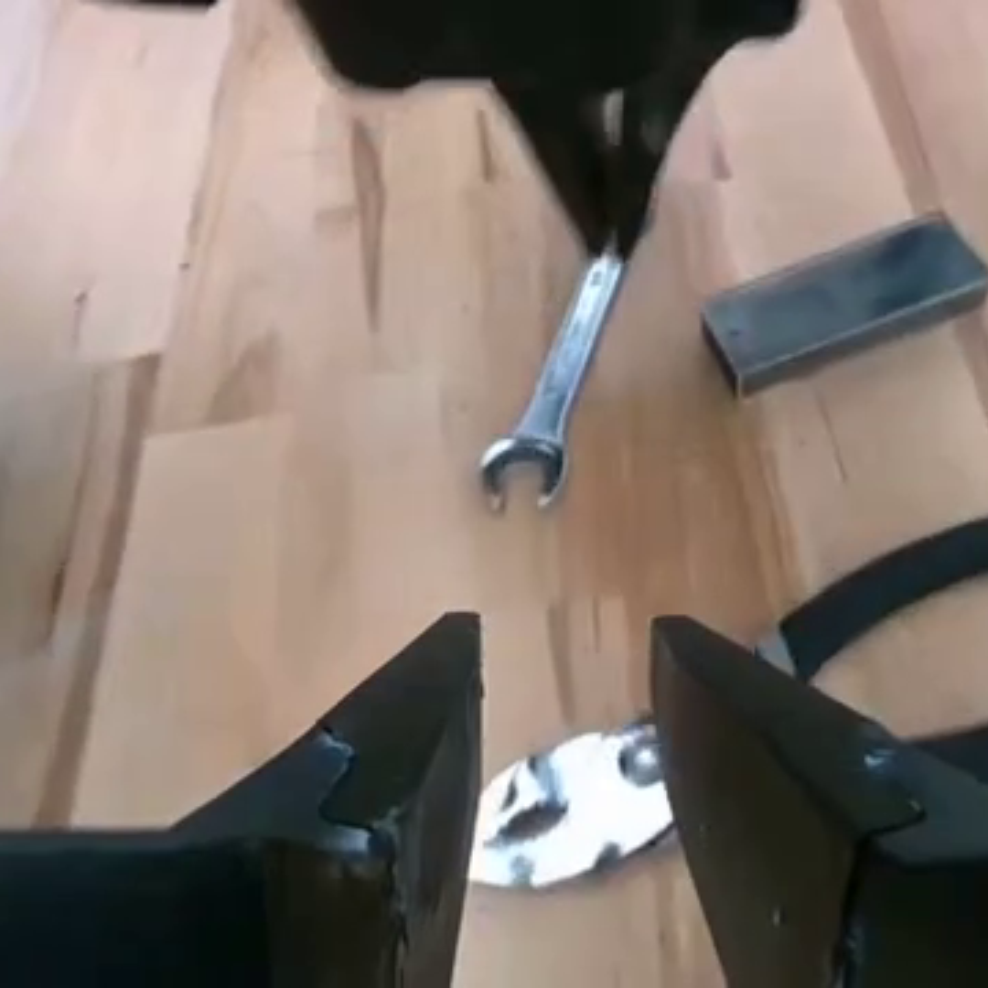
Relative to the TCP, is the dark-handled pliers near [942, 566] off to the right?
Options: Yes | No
Yes

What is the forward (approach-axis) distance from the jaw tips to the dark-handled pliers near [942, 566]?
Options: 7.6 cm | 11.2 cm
7.6 cm

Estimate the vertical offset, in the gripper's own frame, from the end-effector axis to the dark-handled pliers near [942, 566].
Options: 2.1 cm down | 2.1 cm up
2.1 cm down

